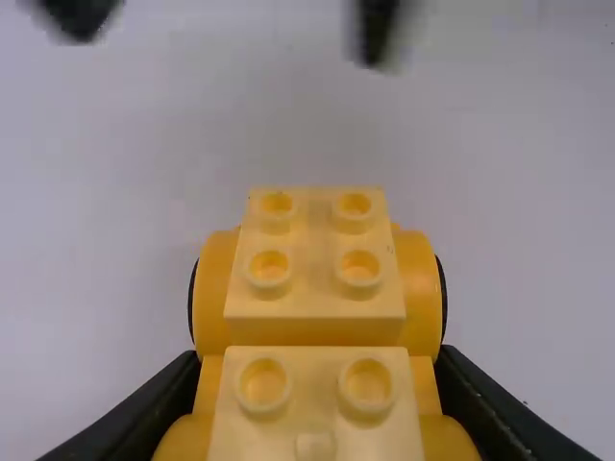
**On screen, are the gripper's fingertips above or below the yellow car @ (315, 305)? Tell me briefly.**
The gripper's fingertips appear below the yellow car @ (315, 305) in the image.

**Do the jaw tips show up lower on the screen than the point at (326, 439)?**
No.

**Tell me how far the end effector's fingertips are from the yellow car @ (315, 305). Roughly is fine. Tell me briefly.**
The gap is 3 cm.

